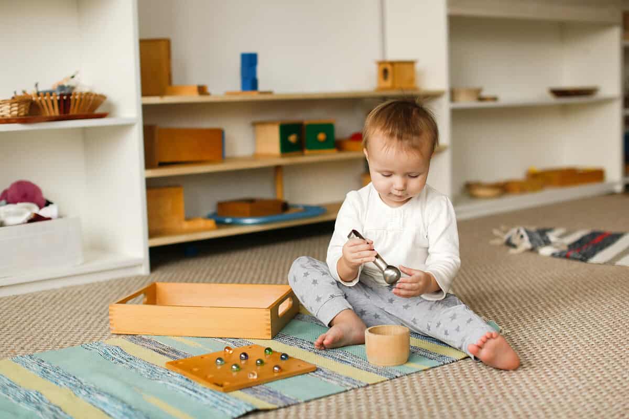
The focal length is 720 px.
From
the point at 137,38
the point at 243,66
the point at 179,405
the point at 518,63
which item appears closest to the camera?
the point at 179,405

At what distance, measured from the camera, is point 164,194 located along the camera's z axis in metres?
2.20

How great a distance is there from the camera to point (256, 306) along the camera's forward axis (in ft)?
5.19

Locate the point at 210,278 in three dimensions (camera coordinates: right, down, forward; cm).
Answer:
(-28, 19, 195)

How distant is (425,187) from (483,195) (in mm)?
1746

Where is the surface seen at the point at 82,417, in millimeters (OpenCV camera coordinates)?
(-327, 293, 1017)

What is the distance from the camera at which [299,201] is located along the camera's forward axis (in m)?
2.77

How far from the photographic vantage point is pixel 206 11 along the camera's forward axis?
2.46m

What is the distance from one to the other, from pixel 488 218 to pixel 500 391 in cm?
184

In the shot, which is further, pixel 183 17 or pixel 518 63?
pixel 518 63

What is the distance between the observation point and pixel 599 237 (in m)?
2.22

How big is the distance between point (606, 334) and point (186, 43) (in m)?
1.65

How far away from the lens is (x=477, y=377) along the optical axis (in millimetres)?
1154

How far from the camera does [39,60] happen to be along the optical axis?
2137mm

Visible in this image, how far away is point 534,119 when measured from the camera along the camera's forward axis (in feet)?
11.8

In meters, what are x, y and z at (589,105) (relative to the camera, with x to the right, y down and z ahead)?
(1.38, -0.52, 3.61)

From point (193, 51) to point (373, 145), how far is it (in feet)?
4.34

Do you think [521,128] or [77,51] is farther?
[521,128]

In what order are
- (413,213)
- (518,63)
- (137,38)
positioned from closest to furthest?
(413,213)
(137,38)
(518,63)

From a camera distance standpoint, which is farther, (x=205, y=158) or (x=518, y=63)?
(x=518, y=63)

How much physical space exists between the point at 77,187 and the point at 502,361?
152cm

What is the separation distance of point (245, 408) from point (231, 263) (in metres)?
1.16

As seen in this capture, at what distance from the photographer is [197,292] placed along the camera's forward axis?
63.4 inches
